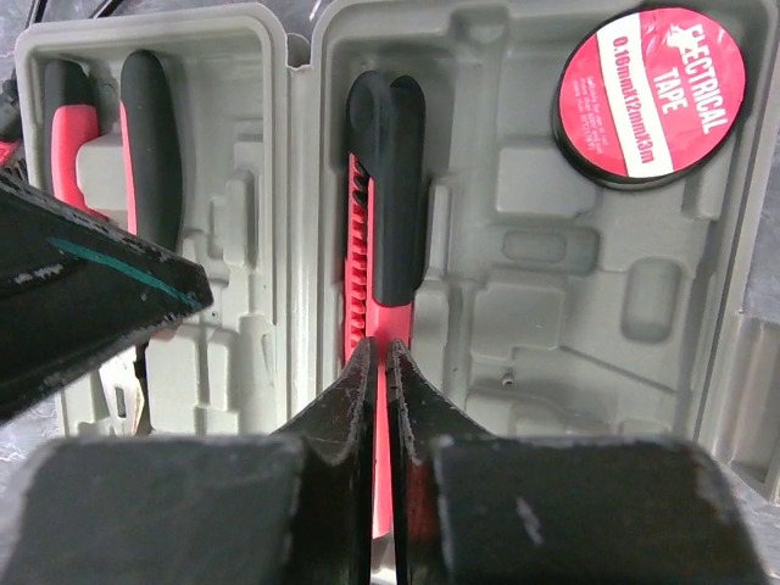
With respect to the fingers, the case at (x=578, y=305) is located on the right.
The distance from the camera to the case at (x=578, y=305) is 143 millimetres.
